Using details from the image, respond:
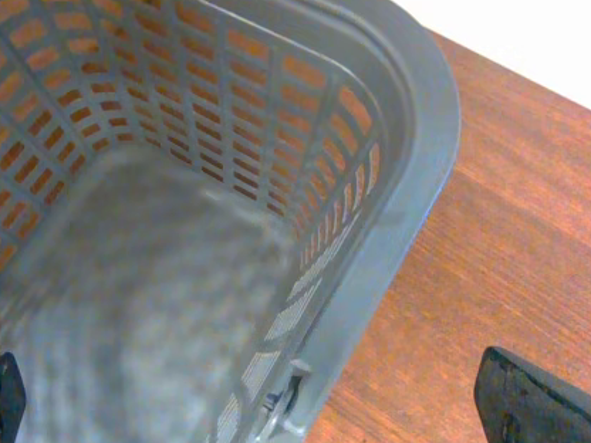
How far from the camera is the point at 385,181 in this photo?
185mm

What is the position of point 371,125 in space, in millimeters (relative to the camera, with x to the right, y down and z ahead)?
(37, -47, 231)

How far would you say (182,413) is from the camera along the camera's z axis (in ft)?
1.249

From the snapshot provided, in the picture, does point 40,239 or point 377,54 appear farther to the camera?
point 40,239

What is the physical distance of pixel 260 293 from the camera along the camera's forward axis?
1.369ft

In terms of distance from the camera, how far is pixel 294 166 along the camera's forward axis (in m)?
0.343

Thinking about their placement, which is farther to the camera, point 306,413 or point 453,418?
point 453,418

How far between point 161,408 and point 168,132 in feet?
0.784

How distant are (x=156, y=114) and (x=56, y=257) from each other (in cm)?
16.7

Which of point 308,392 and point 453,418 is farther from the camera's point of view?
point 453,418

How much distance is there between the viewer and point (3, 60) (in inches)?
12.39

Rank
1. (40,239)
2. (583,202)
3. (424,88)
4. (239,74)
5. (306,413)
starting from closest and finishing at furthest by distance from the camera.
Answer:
(306,413) < (424,88) < (239,74) < (40,239) < (583,202)

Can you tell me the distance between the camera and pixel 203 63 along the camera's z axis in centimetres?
29.6

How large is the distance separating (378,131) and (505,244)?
0.309m

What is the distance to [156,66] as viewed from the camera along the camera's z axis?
33.1cm

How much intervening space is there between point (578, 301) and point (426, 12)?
1.160 ft

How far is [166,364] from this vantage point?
0.392 meters

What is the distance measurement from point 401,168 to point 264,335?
0.862 ft

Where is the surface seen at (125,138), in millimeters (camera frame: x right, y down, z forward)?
(-172, -84, 451)

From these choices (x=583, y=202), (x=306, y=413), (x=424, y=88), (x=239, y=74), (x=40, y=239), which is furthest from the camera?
(x=583, y=202)

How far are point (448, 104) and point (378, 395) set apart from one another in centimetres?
30.4

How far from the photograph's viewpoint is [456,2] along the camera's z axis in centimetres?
51.9

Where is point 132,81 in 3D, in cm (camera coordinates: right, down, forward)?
(-13.2, -11.4, 36.2)
